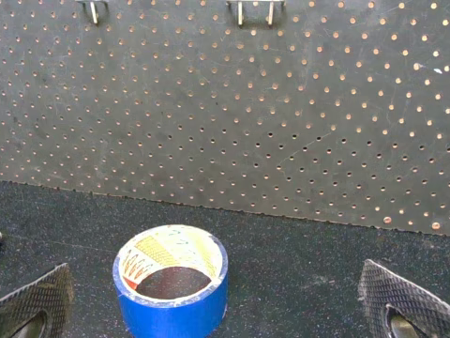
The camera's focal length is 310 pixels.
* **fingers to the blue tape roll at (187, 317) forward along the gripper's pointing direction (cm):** 7
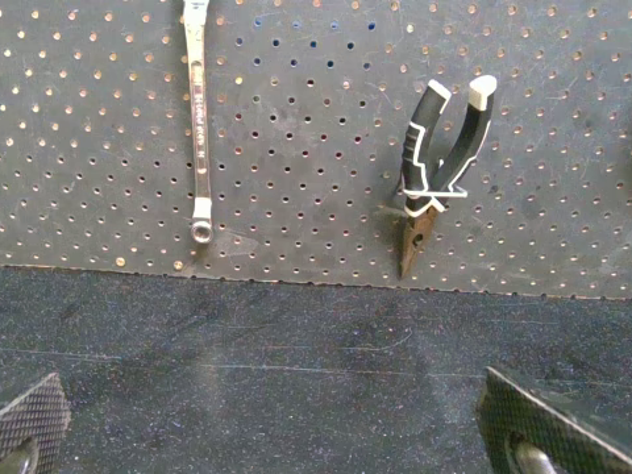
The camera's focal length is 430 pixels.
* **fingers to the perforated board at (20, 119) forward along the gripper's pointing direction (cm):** 25
